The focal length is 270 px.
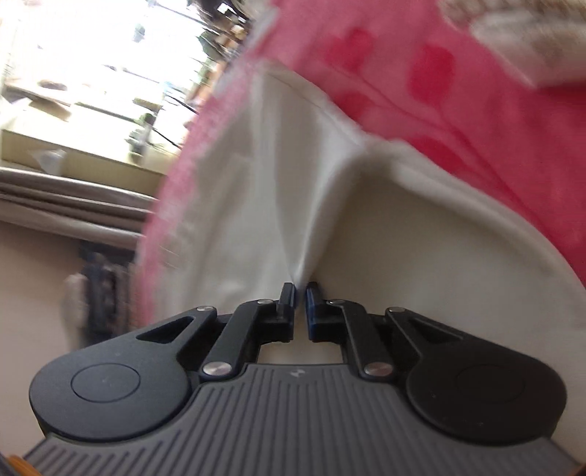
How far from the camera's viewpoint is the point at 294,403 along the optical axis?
5.1cm

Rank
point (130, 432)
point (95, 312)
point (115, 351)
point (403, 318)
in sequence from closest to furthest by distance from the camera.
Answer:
1. point (130, 432)
2. point (115, 351)
3. point (403, 318)
4. point (95, 312)

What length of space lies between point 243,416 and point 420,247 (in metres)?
0.123

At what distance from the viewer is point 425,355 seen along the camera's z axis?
6.3cm

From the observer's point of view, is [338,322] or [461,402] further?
[338,322]

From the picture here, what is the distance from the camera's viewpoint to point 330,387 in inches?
2.21

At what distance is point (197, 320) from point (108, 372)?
3.6 centimetres

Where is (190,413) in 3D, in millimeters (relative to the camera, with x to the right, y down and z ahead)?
(-23, 39, 46)

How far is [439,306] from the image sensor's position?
0.126m

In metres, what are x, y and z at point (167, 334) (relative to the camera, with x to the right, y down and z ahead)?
(-0.042, 0.033, 0.076)

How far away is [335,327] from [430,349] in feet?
0.122

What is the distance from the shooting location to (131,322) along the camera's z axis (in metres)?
0.533

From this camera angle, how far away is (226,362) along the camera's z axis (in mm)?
63

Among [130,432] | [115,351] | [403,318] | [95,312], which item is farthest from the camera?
[95,312]

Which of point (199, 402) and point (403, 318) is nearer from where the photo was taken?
point (199, 402)

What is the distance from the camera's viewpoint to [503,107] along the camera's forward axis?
10.9 cm

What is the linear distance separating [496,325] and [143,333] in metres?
0.145

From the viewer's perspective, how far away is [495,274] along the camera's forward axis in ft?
0.348

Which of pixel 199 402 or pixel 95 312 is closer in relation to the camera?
pixel 199 402

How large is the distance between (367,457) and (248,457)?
0.022 metres

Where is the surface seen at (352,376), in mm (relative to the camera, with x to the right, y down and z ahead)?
(13, 35, 60)

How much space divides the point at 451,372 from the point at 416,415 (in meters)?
0.017

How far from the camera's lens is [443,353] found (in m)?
0.062
